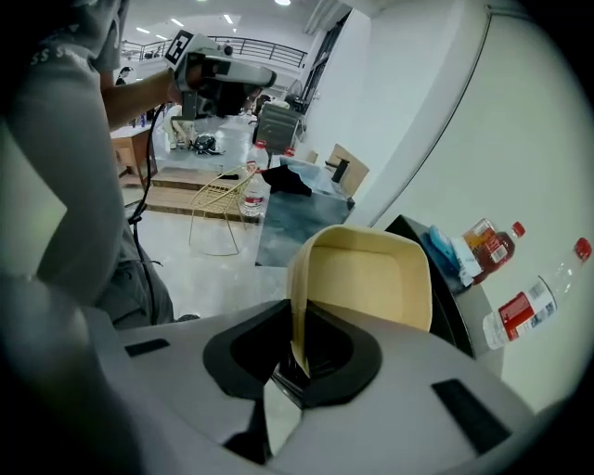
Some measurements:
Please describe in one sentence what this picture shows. A wide-angle view from a gripper shows it holding a pale yellow container, with plastic bottles to the right and a person standing to the left holding a device in an indoor workspace.
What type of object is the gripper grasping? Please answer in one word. Container
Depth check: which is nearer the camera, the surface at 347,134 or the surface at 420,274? the surface at 420,274
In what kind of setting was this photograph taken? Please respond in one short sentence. The photograph was taken in a bright indoor workspace with white walls and a pale floor.
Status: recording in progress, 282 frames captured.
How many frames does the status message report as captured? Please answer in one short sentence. The status message reports 282 frames captured.
